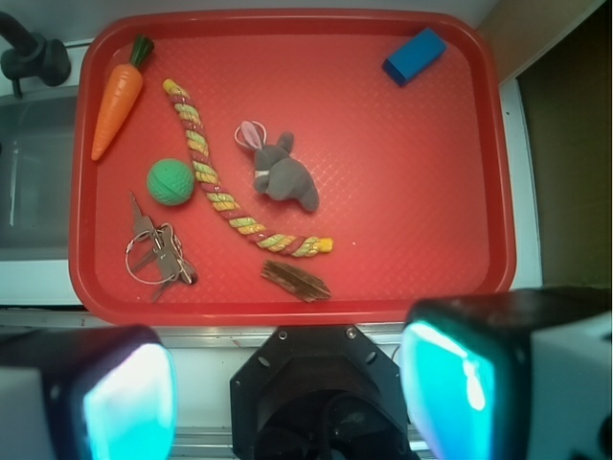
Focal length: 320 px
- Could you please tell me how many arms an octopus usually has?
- An octopus usually has eight arms.
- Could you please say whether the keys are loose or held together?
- The keys are held together on a metal ring.
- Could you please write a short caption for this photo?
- Small toys and household odds and ends are spread out on a red tray.
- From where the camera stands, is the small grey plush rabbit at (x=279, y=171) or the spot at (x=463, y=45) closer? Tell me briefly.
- The small grey plush rabbit at (x=279, y=171) sits closer.
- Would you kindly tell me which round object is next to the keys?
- A green ball is next to the keys.
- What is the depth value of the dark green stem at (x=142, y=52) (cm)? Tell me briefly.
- That's 29.6 centimetres.
